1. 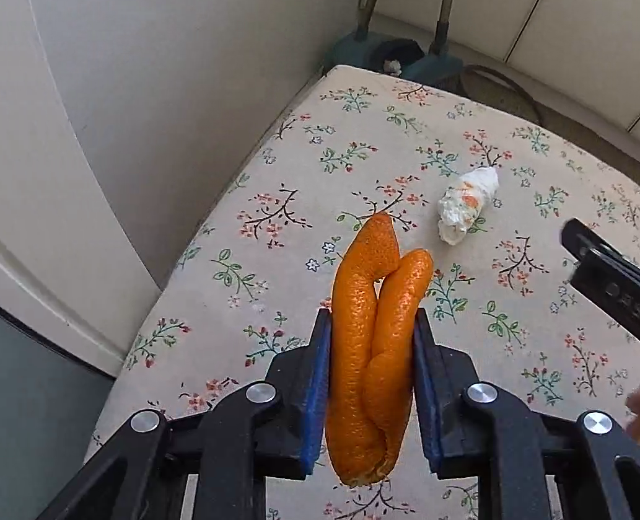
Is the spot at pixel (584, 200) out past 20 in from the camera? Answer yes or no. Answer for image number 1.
No
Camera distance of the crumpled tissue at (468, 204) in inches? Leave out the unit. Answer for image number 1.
10.6
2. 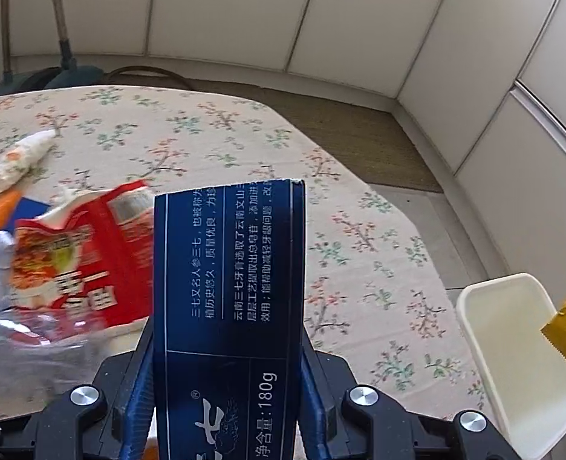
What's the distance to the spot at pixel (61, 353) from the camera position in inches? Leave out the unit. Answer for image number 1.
7.1
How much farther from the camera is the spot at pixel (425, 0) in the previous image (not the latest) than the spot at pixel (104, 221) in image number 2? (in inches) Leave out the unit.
20.2
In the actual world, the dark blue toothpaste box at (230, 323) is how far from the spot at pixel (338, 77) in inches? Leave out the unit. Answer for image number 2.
43.8
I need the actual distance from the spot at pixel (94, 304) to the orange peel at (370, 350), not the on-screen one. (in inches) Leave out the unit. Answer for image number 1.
6.9
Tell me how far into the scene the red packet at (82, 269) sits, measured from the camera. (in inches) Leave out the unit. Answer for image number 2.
8.2
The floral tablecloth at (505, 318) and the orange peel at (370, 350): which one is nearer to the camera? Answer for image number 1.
orange peel
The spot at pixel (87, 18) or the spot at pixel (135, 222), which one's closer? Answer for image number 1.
spot at pixel (87, 18)
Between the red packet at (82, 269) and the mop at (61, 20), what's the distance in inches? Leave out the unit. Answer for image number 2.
26.1
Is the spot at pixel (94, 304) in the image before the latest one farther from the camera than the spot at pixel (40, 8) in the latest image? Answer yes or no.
No
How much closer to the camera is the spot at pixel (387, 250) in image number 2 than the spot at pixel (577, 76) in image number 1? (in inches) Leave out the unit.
11.9
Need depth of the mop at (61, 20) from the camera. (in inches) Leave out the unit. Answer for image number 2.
22.5
